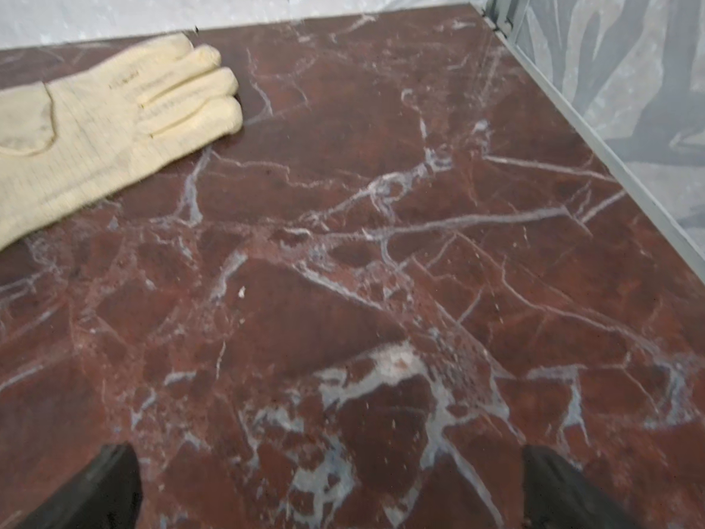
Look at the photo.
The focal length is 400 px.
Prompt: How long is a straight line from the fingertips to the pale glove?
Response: From the end effector fingertips to the pale glove it is 28.9 centimeters.

